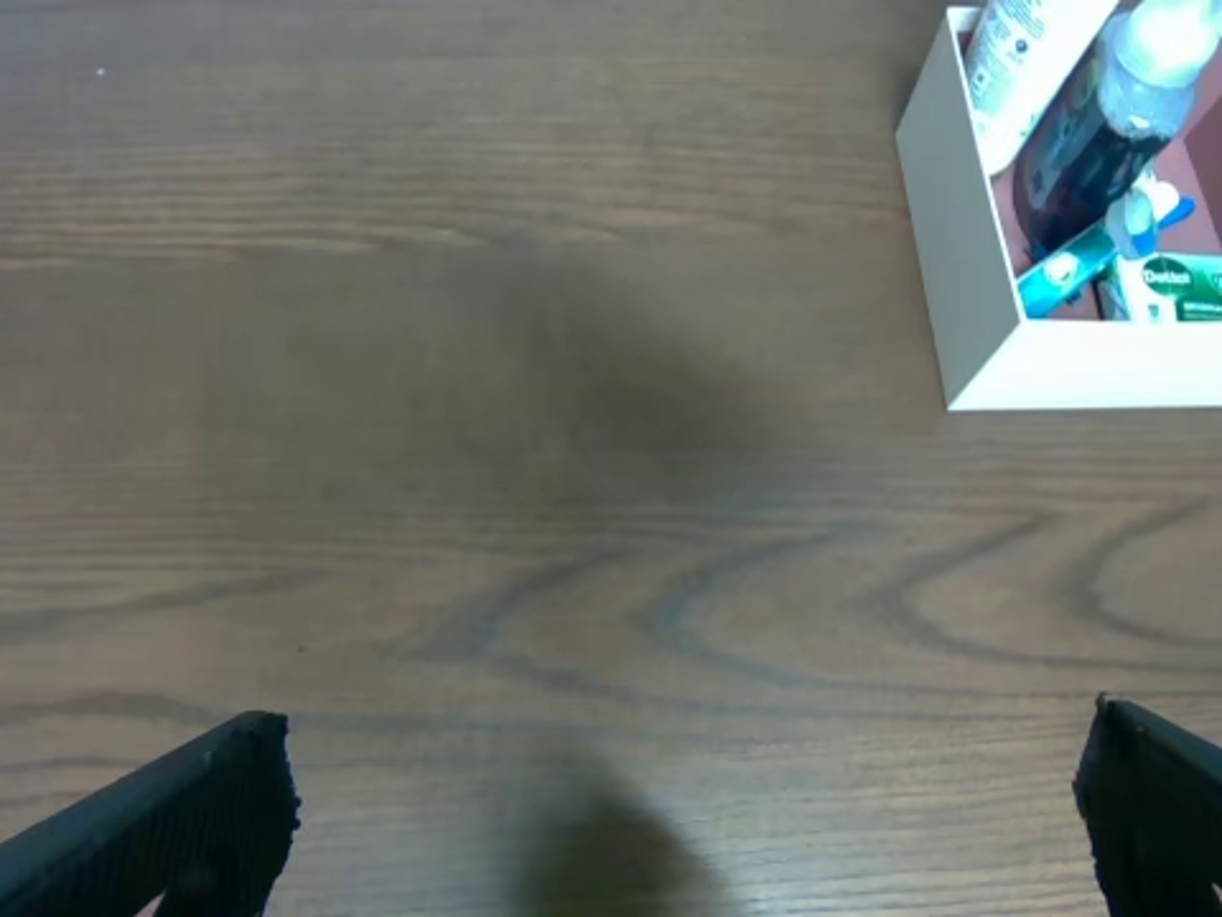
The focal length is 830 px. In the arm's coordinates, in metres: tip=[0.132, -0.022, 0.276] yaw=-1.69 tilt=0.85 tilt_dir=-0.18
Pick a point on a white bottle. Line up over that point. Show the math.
White bottle: pixel (1024, 47)
Going straight down, the gripper lands at: (617, 789)
Gap right in the picture ≈ 0.177 m
Gap up in the picture ≈ 0.323 m
Picture right, in the arm's axes = (cos(yaw), sin(yaw)) = (cos(-1.69), sin(-1.69)) = (-0.119, -0.993)
Picture up, in the arm's axes = (-sin(yaw), cos(yaw)) = (0.993, -0.119)
Move = gap right * picture right + gap up * picture up = 0.177 * (-0.119, -0.993) + 0.323 * (0.993, -0.119) = (0.300, -0.214) m
Target = tip + move = (0.132, -0.022) + (0.300, -0.214) = (0.432, -0.236) m
Distance to move = sqrt(0.300^2 + (-0.214)^2) = 0.369 m
Lined up to begin with (within 0.02 m)? 0.369 >= 0.02, so no
